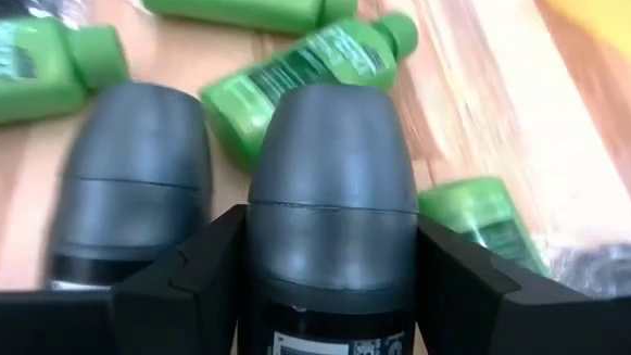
(1) Does pointing the jaws straight at the dark blue-grey oblong mini bottle at (333, 181) require an upward or a downward shift in the gripper camera image?
Solution: up
(2) Does pointing the jaws straight at the green bottle at (305, 67) require an upward or a downward shift in the gripper camera image?
Solution: up
(3) Does pointing the jaws straight at the twin bottle at (136, 176) require an upward or a downward shift in the gripper camera image?
Solution: up
(4) Along the approach vector, what's the offset from the TCP to the green bottle at (305, 67)?
Solution: 4.3 cm
(5) Which direction and how far sideways to align the fingertips with the green bottle at (305, 67)?
Solution: 0.4 cm to the left
(6) left shift needed to align gripper with the twin bottle at (136, 176)?
Solution: yes
